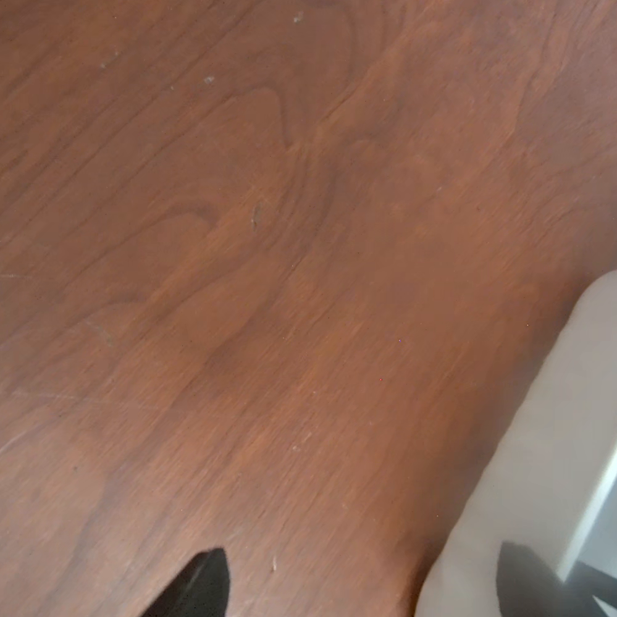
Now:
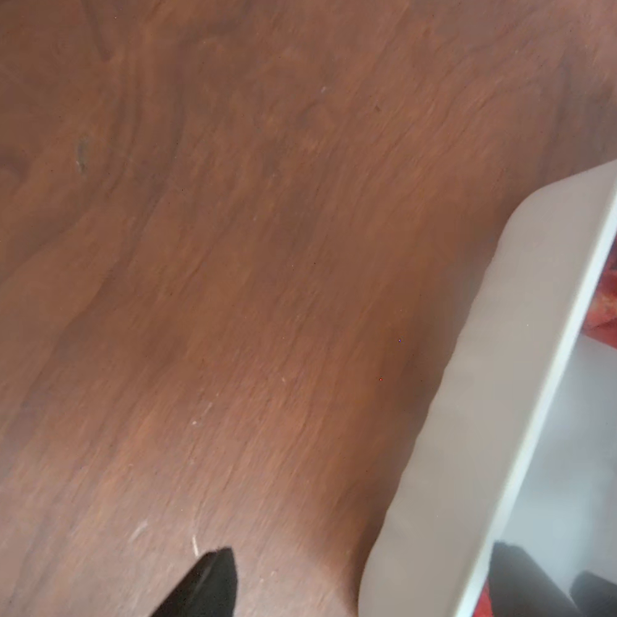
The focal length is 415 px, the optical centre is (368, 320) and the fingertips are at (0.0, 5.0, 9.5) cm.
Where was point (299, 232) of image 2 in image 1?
[403, 299]
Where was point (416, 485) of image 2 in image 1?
[461, 543]
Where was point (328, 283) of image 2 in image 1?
[419, 345]
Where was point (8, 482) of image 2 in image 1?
[146, 470]
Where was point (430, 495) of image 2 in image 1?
[471, 554]
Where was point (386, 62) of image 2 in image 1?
[489, 173]
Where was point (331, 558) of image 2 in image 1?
[382, 597]
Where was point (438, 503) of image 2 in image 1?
[477, 563]
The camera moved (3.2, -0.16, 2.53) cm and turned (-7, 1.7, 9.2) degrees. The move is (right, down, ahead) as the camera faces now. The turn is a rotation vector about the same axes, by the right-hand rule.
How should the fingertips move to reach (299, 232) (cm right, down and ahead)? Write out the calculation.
Match in image 1: (403, 299)
Lens distortion: small
Without the rotation = (403, 299) rotated by (7, -1.7, -9.2) degrees = (383, 243)
Shift in x = 383 - 299 = 84 px
Pixels from centre = 383 - 368 = 15 px
Depth = (focal length · move right - pixels from centre · move ahead) / shift = (415 · 3.2 - 15 · 2.53) / 84 = (1328 - 37.95) / 84 = 1290.05 / 84 = 15.4 cm
Right of the camera ≈ -2.6 cm
Down from the camera ≈ -3.1 cm
From the fingertips = (right, down, depth) - fingertips = (-2.6, -3.1, 15.4) - (0.0, 5.0, 9.5) = (-2.6, -8.1, 5.9) cm
If I closed now, would that point be between the fingertips? no
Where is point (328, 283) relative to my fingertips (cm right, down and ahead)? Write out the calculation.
Match in image 1: (419, 345)
Lens distortion: small
Without the rotation = (419, 345) rotated by (7, -1.7, -9.2) degrees = (406, 287)
Shift in x = 406 - 328 = 78 px
Pixels from centre = 406 - 368 = 38 px
Depth = (focal length · move right - pixels from centre · move ahead) / shift = (415 · 3.2 - 38 · 2.53) / 78 = (1328 - 96.14) / 78 = 1231.86 / 78 = 15.8 cm
Right of the camera = (x - centre x) · depth / focal length = (328 - 368) · 15.8 / 415 = -1.5 cm
Down from the camera = (y - centre y) · depth / focal length = (283 - 320) · 15.8 / 415 = -1.4 cm
From the fingertips = (right, down, depth) - fingertips = (-1.5, -1.4, 15.8) - (0.0, 5.0, 9.5) = (-1.5, -6.4, 6.3) cm
If I closed now, would that point be between the fingertips? no
